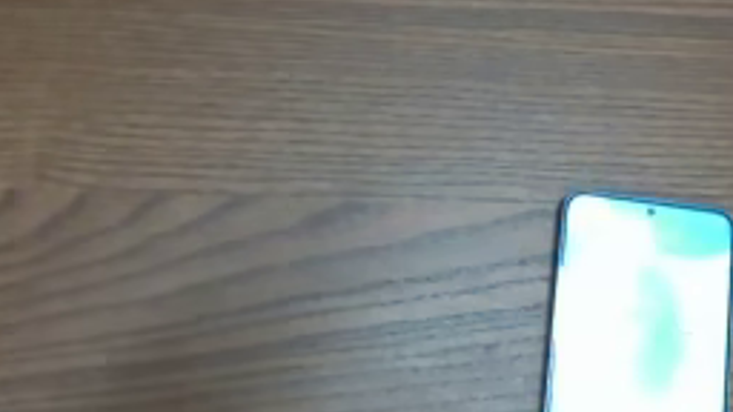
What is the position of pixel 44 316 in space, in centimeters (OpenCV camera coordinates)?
(-13.2, 4.5, 38.4)

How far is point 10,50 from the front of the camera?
40.9 cm

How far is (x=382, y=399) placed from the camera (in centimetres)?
38.3

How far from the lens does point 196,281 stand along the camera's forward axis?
0.390 m

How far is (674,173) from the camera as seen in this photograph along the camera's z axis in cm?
41.1

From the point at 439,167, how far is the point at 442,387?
0.094m

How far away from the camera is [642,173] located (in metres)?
0.410

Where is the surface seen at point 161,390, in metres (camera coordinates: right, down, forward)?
(-0.083, 0.075, 0.380)

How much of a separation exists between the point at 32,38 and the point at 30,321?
12.5 centimetres

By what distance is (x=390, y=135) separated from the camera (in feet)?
1.340

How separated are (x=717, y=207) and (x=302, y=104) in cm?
18.9

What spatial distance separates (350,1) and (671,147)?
0.158 metres

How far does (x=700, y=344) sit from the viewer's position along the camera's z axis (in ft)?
1.263

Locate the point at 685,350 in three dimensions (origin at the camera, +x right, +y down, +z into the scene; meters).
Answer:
(0.133, 0.060, 0.384)

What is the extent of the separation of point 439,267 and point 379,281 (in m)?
0.026

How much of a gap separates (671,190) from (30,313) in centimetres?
27.9

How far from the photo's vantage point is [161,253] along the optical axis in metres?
0.392

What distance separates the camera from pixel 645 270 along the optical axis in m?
0.391
